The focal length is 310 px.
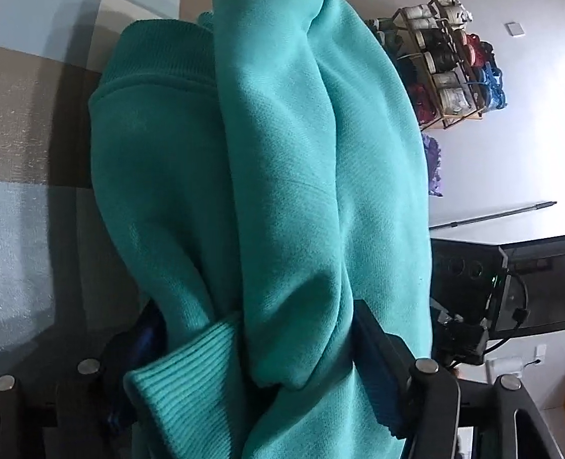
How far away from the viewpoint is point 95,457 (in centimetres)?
4.2

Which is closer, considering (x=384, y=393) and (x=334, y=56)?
(x=384, y=393)

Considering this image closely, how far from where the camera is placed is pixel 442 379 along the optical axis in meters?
0.07

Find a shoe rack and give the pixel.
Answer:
(450, 58)

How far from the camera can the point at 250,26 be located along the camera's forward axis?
8.5 centimetres

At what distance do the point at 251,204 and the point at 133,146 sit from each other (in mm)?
43

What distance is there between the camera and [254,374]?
0.273 feet

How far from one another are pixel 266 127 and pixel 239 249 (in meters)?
0.04

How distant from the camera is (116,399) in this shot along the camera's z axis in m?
0.06

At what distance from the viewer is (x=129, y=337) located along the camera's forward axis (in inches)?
3.07

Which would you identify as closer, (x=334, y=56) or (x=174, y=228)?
(x=174, y=228)

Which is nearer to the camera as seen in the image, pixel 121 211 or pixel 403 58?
pixel 121 211

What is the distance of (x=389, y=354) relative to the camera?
8.1 cm

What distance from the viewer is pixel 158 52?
0.10 metres

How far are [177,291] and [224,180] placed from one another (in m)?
0.04

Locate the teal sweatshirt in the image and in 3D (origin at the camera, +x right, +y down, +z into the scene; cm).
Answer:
(283, 195), at (0.0, -0.9, 8.3)

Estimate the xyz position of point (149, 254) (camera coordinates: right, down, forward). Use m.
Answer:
(-0.038, 0.007, 0.084)

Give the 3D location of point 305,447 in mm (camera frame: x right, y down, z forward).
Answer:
(9, 68, 80)

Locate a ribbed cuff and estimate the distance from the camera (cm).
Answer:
(182,393), 6.6 cm
